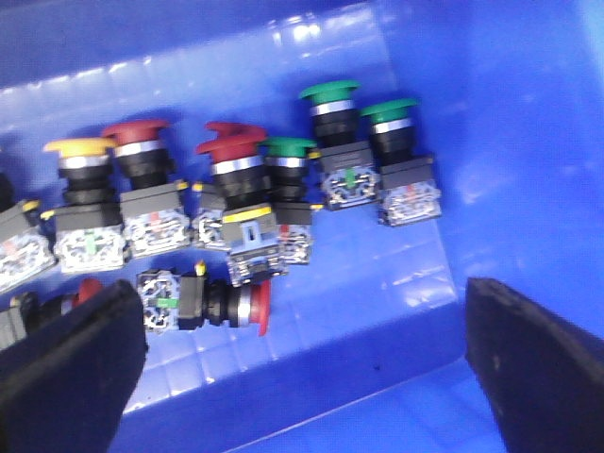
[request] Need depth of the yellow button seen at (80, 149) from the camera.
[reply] ~24.5 cm.
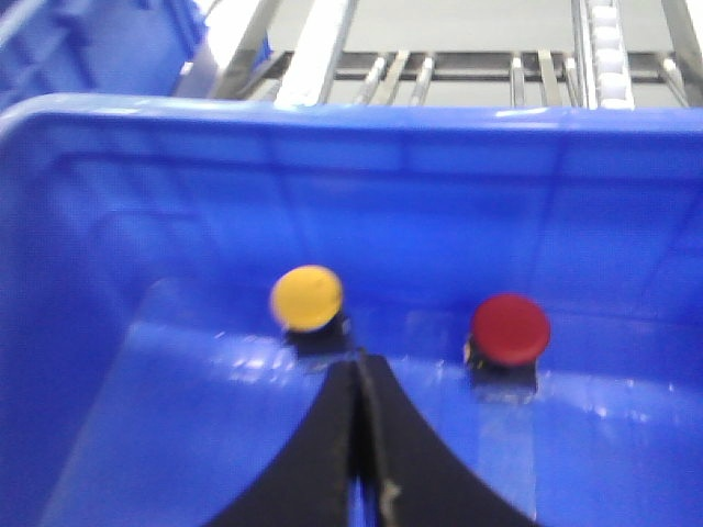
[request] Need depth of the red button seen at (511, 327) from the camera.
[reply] ~26.2 cm.
